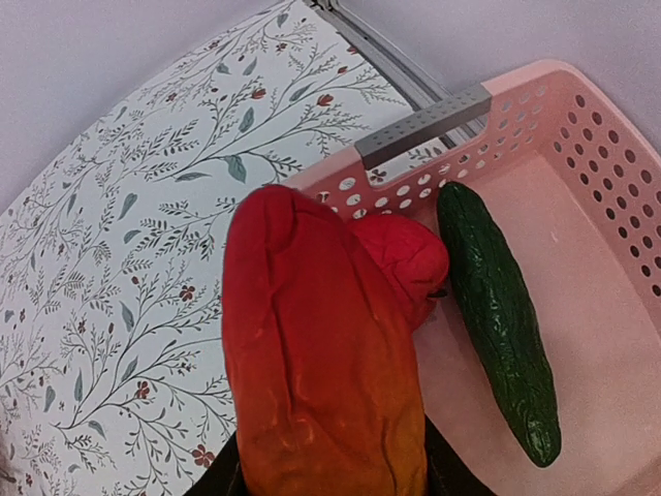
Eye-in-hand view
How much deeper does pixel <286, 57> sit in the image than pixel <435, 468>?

Something like 272 mm.

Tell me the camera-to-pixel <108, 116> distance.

Roughly 394 mm.

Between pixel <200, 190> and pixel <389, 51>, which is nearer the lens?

Pixel <200, 190>, I think.

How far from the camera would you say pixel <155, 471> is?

It's about 212 mm away.

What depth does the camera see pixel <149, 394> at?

About 237 mm from the camera.

